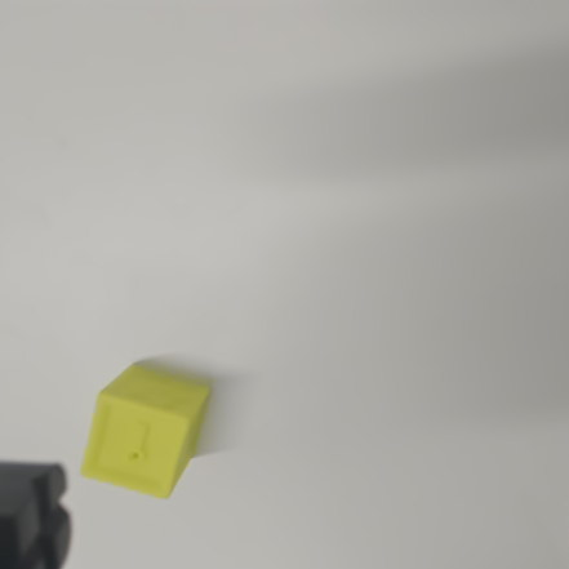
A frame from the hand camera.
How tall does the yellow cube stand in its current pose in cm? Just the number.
5.2
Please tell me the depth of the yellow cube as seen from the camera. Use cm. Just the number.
38.2
